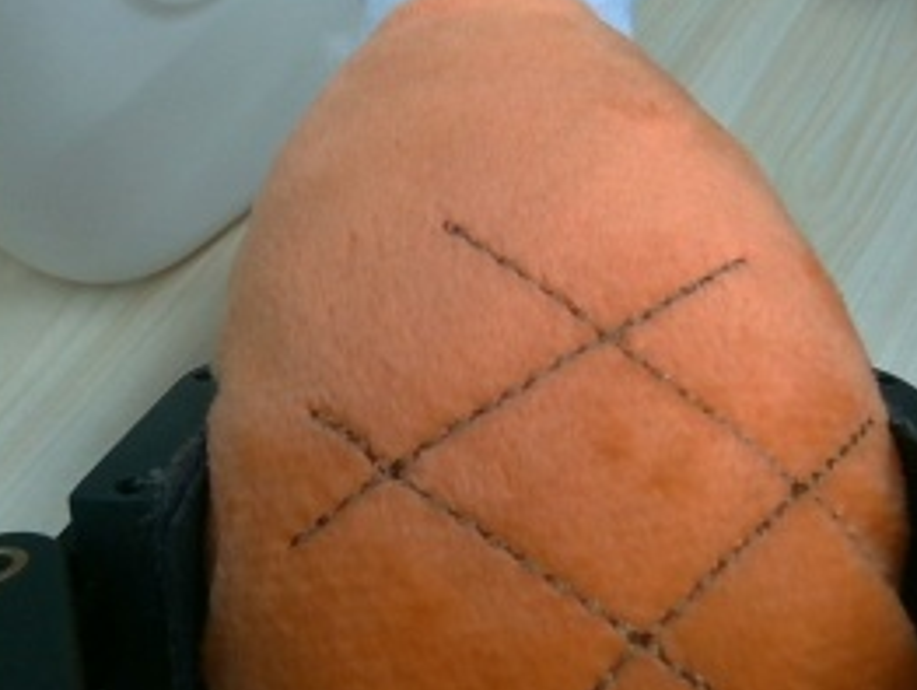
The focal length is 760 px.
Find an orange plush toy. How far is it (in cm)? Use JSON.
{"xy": [561, 485], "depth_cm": 6.1}
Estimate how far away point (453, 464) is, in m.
0.061
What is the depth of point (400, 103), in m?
0.076
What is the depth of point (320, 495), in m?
0.063
